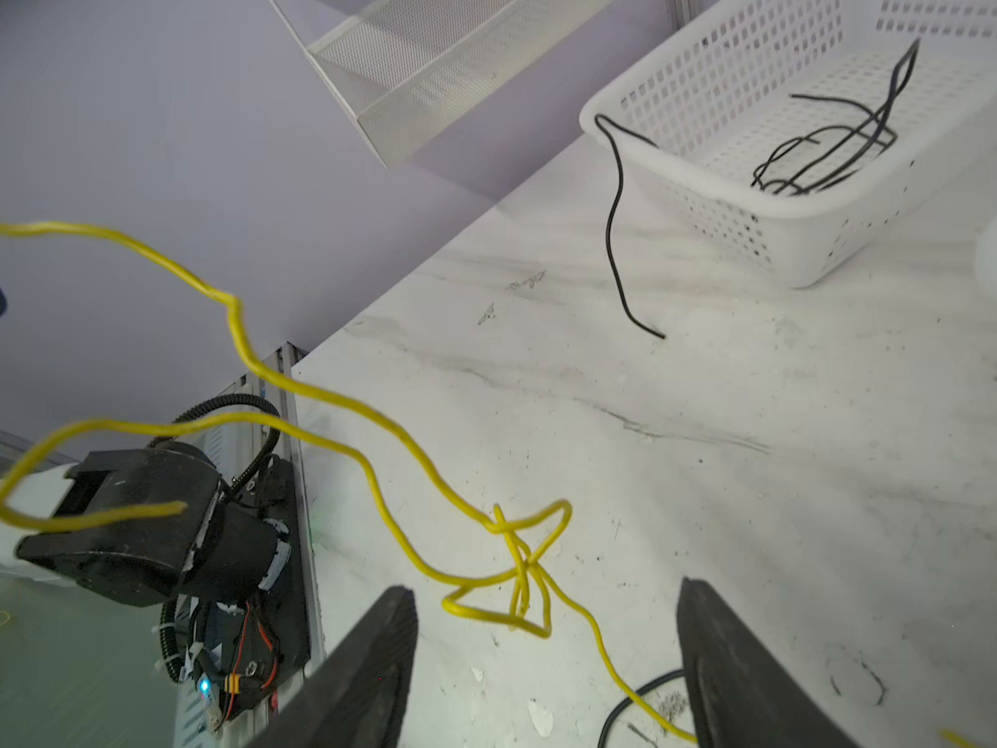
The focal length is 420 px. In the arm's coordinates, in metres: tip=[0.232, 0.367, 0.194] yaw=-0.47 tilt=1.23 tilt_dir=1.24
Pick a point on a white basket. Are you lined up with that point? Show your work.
White basket: at (967, 97)
Going straight down, the gripper lands at: (668, 694)
Offset right in the picture: about 0.215 m
Offset up in the picture: about 0.208 m
Picture right, in the arm's axes = (cos(yaw), sin(yaw)) = (cos(-0.47), sin(-0.47)) = (0.892, -0.453)
Picture up, in the arm's axes = (-sin(yaw), cos(yaw)) = (0.453, 0.892)
Move = offset right * picture right + offset up * picture up = 0.215 * (0.892, -0.453) + 0.208 * (0.453, 0.892) = (0.286, 0.088) m
New position = tip + move = (0.232, 0.367) + (0.286, 0.088) = (0.518, 0.455) m
Length of the move = sqrt(0.286^2 + 0.088^2) = 0.299 m
Lined up (within 0.02 m)? 0.299 >= 0.02, so no
